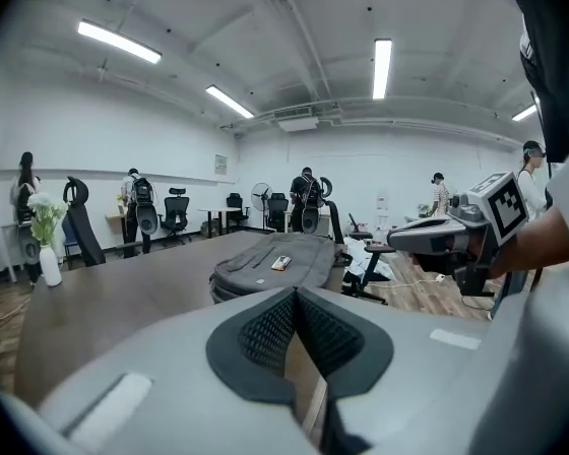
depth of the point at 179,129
272cm

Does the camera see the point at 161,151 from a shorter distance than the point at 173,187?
yes

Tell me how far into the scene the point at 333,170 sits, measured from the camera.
336cm

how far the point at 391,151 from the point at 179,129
485cm

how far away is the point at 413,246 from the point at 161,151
399cm

